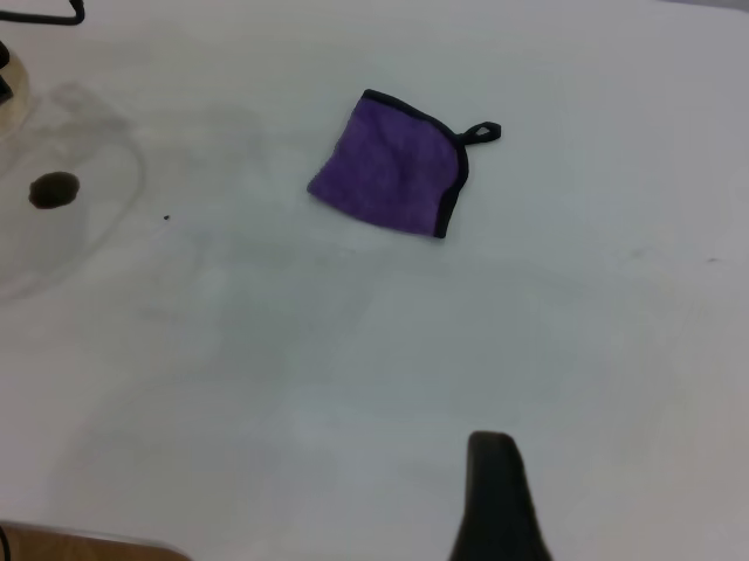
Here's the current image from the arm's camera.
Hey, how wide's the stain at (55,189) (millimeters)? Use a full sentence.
For the stain at (55,189), the width is 40 mm.
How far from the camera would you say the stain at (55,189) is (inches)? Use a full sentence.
Along the camera's viewing axis, the stain at (55,189) is 23.3 in out.
